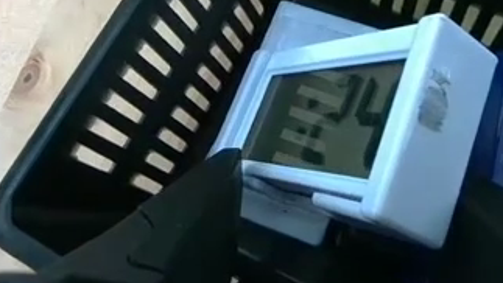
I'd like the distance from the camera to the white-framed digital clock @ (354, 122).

About 9.3cm.

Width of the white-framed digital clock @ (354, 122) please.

Roughly 3.5cm.

